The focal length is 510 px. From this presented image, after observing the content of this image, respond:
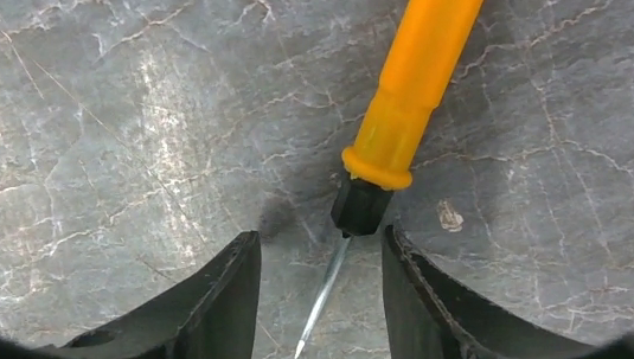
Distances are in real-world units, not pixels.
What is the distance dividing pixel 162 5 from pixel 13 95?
0.180 feet

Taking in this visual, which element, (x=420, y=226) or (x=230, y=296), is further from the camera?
(x=420, y=226)

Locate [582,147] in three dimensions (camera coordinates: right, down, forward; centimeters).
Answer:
(7.2, -0.9, 13.6)

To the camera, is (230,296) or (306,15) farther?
(306,15)

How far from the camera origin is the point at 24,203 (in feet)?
0.539

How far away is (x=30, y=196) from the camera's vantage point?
163mm

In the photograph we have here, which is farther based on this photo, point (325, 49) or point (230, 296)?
point (325, 49)

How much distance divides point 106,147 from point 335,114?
7.0cm

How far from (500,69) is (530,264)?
5.8cm

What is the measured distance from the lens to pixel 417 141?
132mm

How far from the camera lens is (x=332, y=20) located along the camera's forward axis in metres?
0.134

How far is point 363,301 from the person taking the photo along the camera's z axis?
161 millimetres

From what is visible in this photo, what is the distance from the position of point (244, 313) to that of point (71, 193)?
0.267ft

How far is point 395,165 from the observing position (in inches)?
5.17

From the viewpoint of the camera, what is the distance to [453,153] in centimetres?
14.1

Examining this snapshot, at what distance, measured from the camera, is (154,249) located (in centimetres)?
16.4

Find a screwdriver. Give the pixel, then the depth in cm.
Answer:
[430,40], 12.0 cm

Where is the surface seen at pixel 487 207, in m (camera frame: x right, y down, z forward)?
(0.049, 0.008, 0.145)
